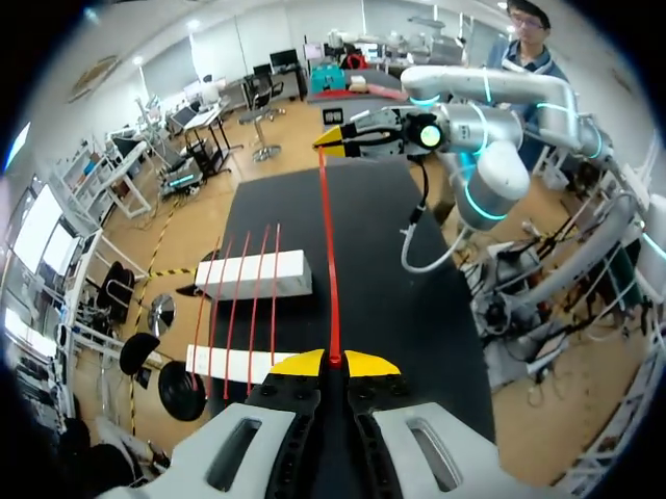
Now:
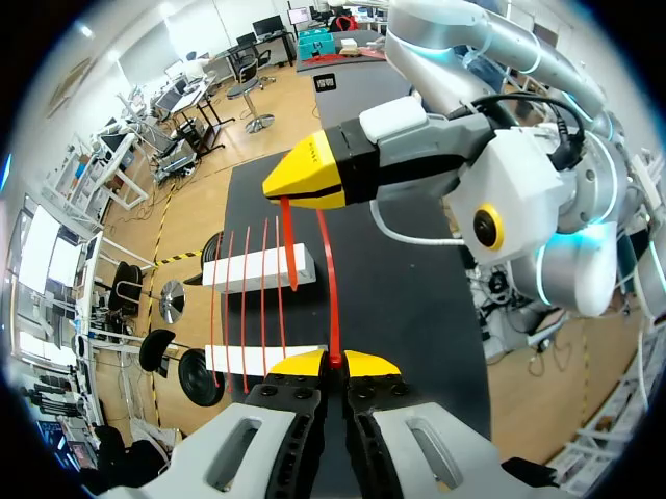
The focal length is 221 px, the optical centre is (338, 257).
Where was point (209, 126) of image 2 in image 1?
[218, 149]
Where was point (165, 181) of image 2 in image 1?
[170, 196]
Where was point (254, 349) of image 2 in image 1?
[242, 354]
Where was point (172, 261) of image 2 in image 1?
[166, 275]
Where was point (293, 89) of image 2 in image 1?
[301, 124]
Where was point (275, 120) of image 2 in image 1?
[281, 151]
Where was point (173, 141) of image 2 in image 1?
[182, 158]
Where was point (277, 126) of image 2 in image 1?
[283, 157]
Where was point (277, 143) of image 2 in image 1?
[283, 169]
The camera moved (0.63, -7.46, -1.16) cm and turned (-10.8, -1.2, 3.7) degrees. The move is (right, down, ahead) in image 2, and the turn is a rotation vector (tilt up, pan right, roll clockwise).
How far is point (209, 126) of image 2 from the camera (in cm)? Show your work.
In image 1: (218, 149)
Lens distortion: too large to triangulate
Depth ≈ 218.4 cm
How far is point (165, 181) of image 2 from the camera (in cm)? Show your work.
In image 1: (170, 196)
Lens distortion: too large to triangulate
Depth ≈ 208.3 cm
